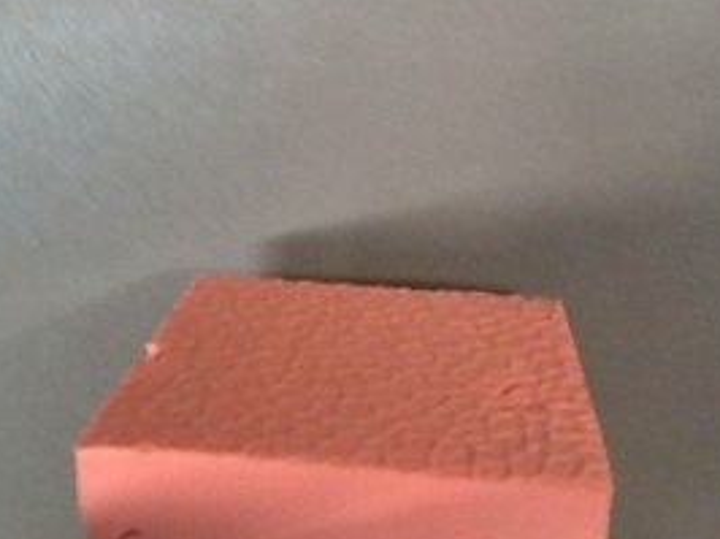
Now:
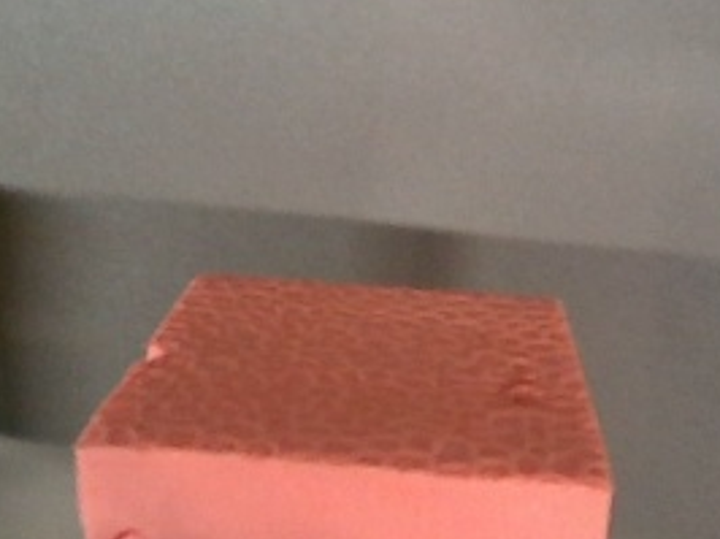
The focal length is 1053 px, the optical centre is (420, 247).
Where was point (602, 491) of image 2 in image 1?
moved
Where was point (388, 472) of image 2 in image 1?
moved
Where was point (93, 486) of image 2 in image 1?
moved
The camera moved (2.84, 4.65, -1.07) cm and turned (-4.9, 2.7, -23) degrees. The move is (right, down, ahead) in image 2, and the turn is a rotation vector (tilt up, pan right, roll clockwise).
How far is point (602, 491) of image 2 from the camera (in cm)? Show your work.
Same point in image 1: it moved, so can't triangulate
Depth ≈ 11.7 cm
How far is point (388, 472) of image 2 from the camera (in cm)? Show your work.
Same point in image 1: it moved, so can't triangulate
Depth ≈ 11.5 cm
